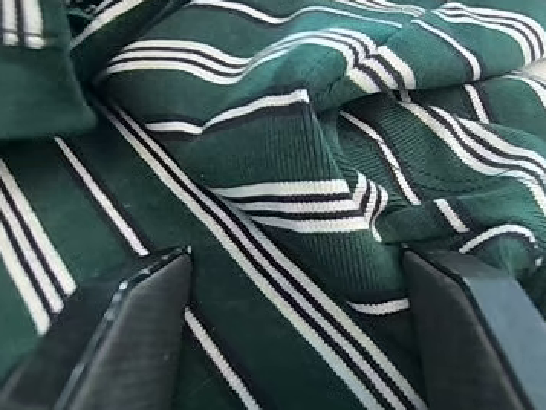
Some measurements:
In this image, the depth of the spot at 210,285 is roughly 3.9 inches.
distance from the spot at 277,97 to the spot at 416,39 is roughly 1.6 inches
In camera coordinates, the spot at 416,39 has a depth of 4.5 inches.
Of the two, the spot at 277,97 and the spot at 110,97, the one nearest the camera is the spot at 277,97.
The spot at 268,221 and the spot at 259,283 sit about 0.6 inches from each other.
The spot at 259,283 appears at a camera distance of 4.1 inches.
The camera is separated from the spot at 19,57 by 4.1 inches.
